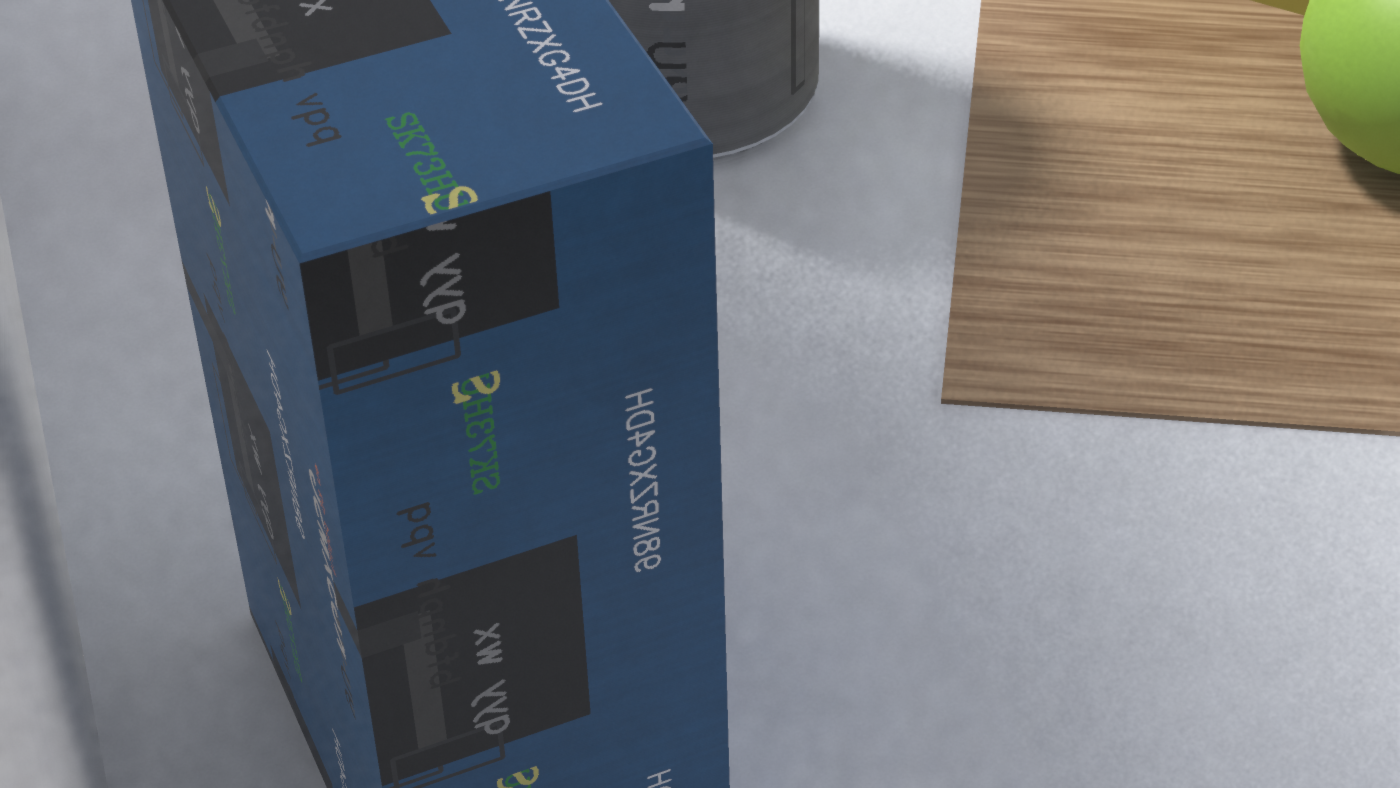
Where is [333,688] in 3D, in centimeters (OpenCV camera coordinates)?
(-6.1, 4.9, 46.9)

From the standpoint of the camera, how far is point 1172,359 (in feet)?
1.962

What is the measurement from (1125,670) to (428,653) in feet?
0.525

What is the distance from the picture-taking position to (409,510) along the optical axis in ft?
1.355

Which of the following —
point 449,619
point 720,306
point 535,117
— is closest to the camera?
point 535,117

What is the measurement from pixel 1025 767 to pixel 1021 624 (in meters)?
0.036

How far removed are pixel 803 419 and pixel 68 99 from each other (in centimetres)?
20.9

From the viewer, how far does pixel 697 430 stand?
16.84 inches

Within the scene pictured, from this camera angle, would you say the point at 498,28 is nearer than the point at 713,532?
Yes

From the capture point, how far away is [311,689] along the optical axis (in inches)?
19.57

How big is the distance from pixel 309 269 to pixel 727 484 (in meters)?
0.210

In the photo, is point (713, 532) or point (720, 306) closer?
point (713, 532)

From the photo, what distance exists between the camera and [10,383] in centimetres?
48.4

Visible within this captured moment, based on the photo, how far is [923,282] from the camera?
0.620 meters

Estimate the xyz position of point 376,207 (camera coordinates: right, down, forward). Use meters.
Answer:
(-0.044, -0.025, 0.382)

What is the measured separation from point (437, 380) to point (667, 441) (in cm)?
4.3

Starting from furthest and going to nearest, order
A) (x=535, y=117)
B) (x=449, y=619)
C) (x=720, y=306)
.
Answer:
(x=720, y=306) → (x=449, y=619) → (x=535, y=117)

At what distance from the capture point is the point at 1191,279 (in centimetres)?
61.7

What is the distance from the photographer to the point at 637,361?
41.3cm

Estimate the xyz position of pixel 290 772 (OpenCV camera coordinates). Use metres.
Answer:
(-0.076, 0.070, 0.523)

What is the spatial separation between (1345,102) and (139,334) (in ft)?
0.881

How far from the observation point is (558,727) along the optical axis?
0.459 metres
